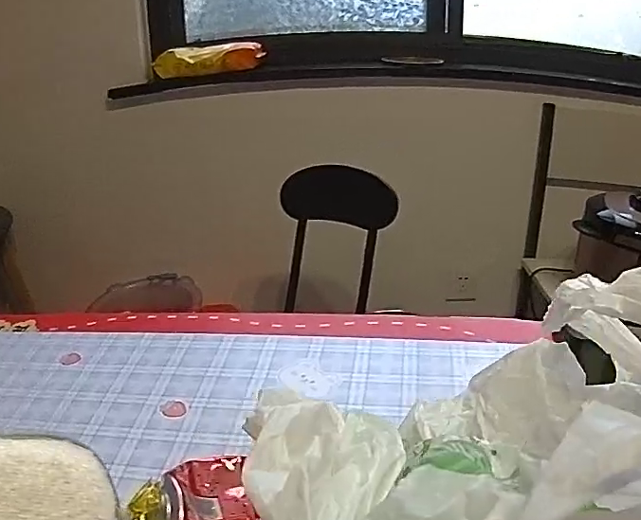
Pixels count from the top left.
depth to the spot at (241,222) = 1.48 m
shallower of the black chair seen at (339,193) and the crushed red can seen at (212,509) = the crushed red can
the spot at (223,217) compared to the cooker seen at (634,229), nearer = the cooker seen at (634,229)
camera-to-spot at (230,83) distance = 1.34 m
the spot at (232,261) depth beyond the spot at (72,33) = 0.25 m
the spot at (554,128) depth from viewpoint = 1.39 m
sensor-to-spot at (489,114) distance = 1.38 m
